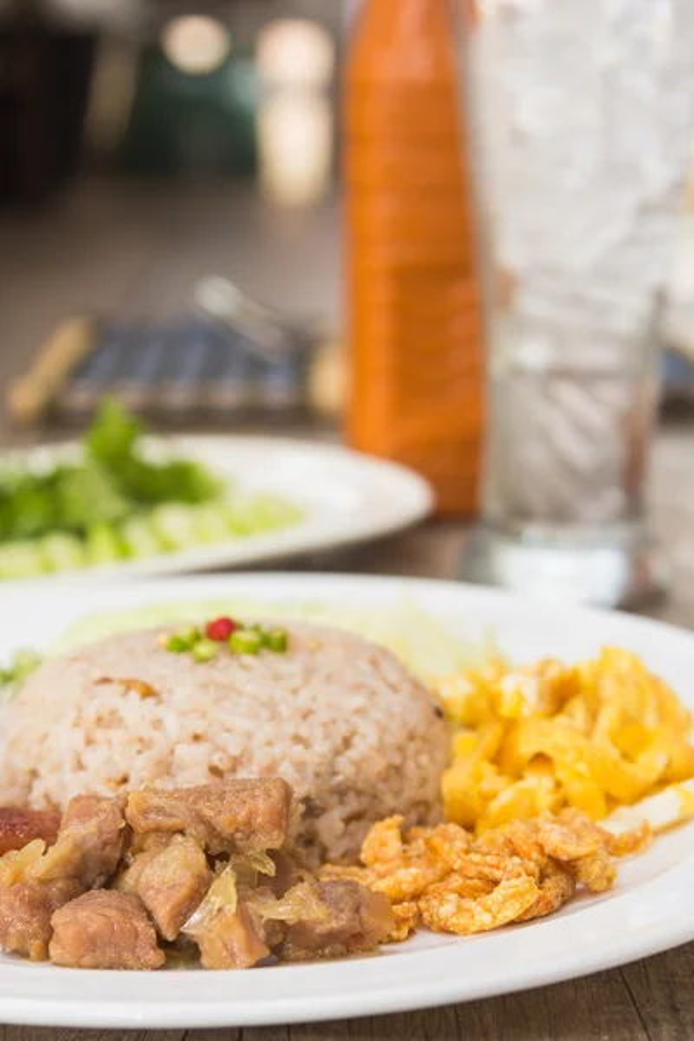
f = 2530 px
The estimated length of the pork chunk seen at [217, 814] is 38 mm.
